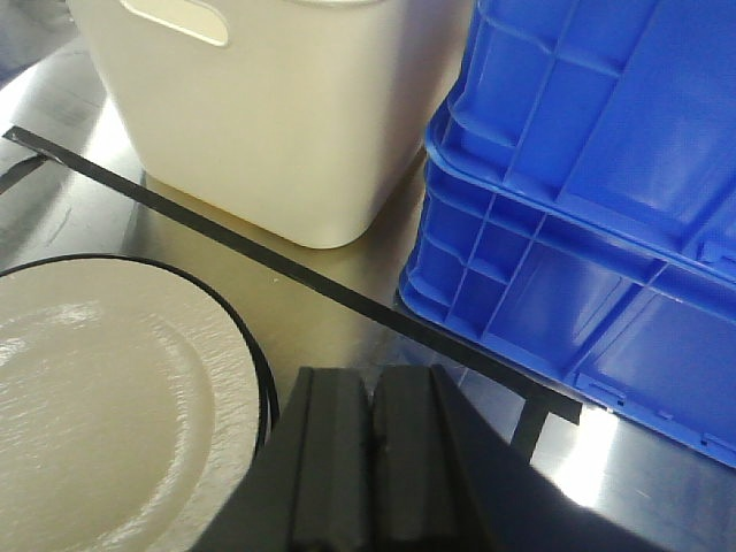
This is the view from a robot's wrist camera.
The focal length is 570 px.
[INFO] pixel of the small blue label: can't see any small blue label
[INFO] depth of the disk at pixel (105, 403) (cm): 36
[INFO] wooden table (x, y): wooden table not visible
